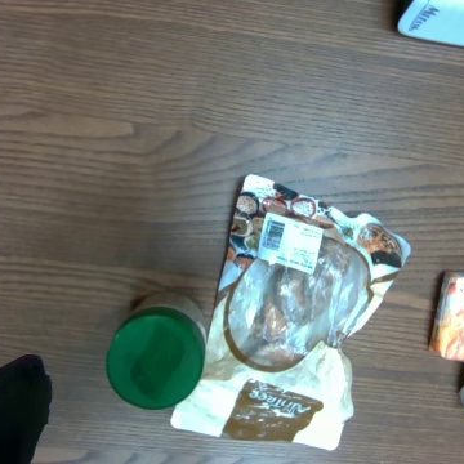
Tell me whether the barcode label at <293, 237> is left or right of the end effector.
Right!
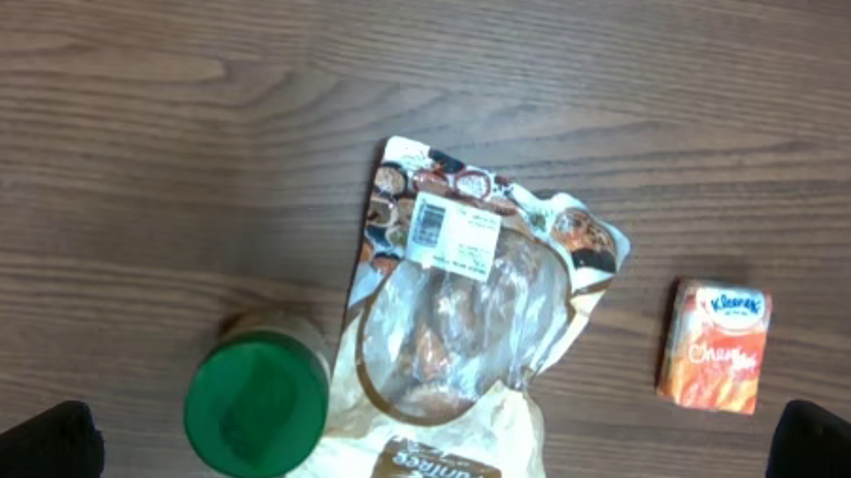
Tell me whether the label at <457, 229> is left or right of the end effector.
Right!
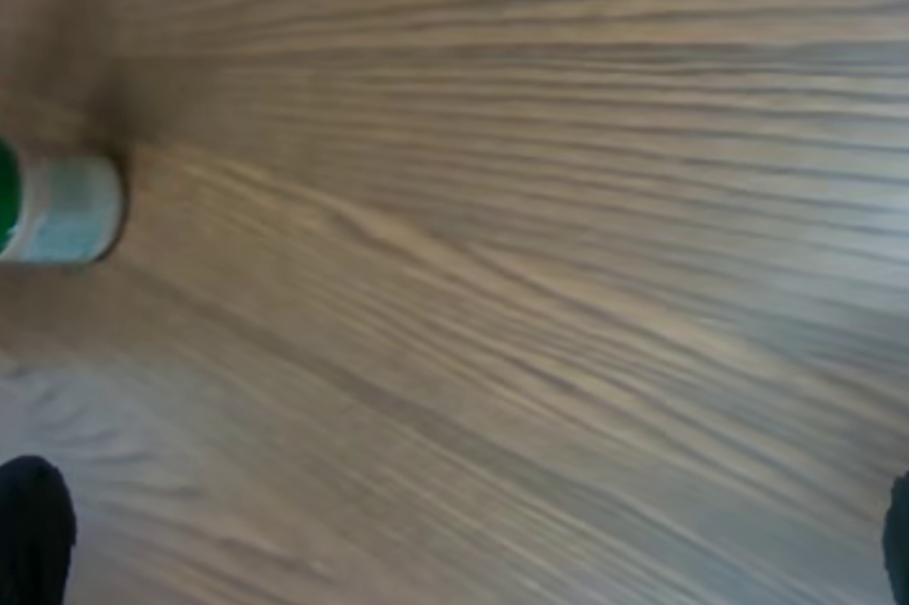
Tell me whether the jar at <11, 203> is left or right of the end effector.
Left!
